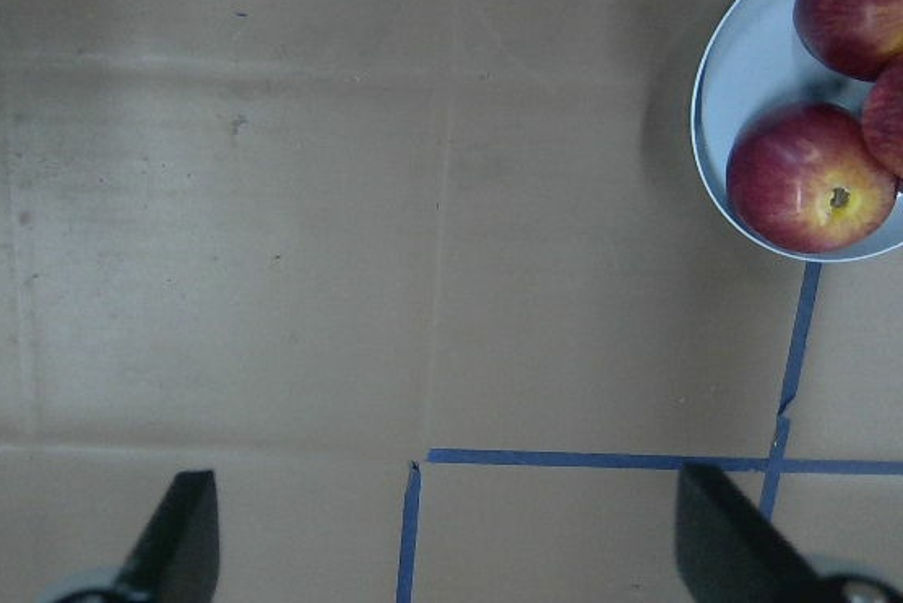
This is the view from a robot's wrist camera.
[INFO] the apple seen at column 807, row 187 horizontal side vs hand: Right
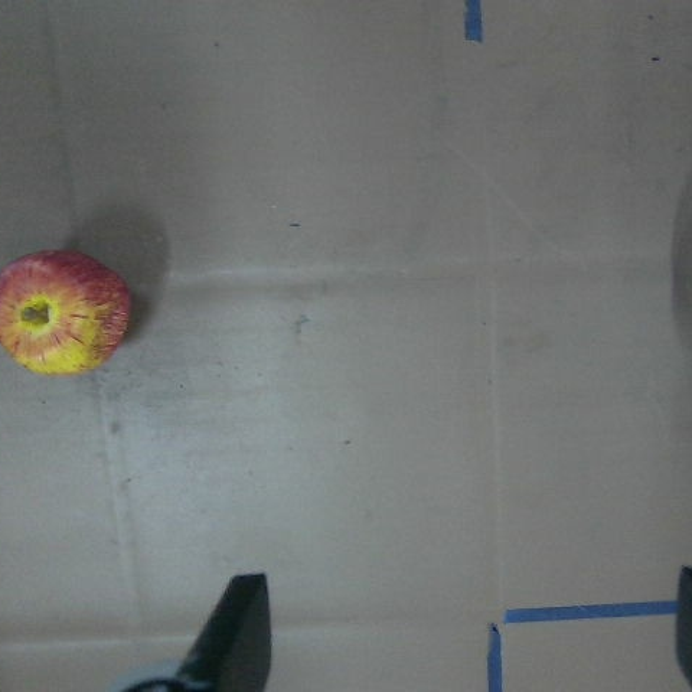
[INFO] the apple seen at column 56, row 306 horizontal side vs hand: Left
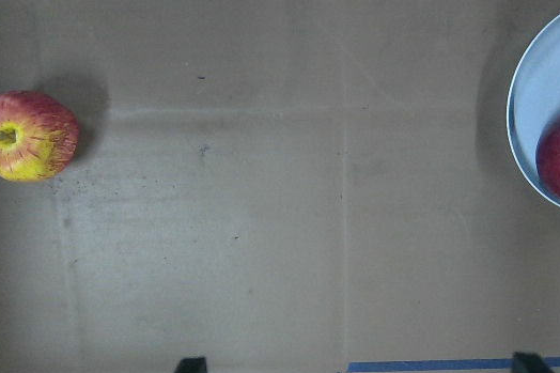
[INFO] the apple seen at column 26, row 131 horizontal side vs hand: Left
